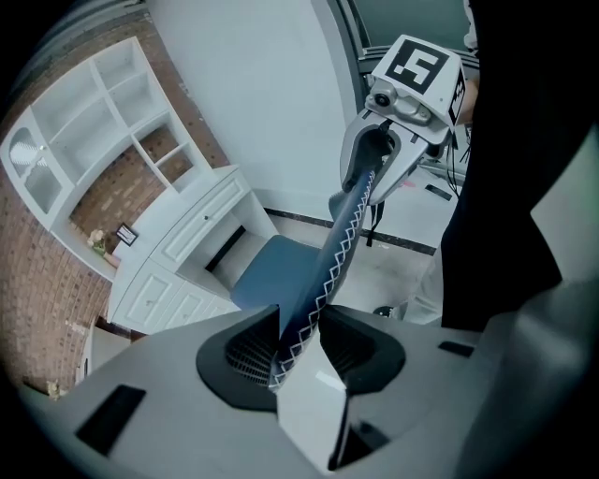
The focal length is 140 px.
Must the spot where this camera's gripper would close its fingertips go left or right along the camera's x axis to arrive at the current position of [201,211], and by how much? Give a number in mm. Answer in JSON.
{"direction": "left", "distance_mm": 464}

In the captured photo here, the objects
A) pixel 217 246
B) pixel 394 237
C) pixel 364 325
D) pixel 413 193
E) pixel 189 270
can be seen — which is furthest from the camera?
pixel 217 246

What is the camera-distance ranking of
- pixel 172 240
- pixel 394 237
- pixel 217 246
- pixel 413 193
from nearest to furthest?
1. pixel 172 240
2. pixel 413 193
3. pixel 394 237
4. pixel 217 246

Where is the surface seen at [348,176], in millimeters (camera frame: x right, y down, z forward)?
(67, -82, 172)

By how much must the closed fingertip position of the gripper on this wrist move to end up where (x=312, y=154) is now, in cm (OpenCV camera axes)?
(7.2, -53.2, 63.0)

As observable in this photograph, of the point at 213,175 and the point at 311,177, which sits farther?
the point at 311,177

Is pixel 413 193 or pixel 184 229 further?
pixel 413 193

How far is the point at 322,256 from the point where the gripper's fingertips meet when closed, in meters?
0.040

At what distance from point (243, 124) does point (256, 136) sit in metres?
0.131

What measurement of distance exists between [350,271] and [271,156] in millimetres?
972

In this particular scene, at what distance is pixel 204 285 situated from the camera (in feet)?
2.378

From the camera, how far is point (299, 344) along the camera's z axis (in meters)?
0.093

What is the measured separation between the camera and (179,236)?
0.526 metres

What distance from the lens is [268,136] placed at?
77.4 cm

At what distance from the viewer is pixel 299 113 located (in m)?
0.567

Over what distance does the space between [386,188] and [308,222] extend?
114.6 centimetres

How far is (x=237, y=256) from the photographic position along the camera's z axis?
4.339 feet

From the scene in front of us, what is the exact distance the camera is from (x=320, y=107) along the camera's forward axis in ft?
1.631

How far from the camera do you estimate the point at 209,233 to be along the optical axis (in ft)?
3.937

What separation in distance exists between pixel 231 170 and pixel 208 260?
991 mm

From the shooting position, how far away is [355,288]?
84.3 centimetres

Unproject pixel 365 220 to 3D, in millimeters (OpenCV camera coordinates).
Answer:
(455, -119, 899)

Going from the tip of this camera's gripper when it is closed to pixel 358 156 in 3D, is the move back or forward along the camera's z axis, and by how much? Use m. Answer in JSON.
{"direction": "forward", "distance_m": 0.059}

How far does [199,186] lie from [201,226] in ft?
0.826

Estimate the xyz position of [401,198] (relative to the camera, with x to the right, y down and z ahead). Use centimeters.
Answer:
(57.0, -21.8, 66.8)

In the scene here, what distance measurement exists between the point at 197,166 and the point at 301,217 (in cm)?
97.0

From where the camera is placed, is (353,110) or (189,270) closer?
(353,110)
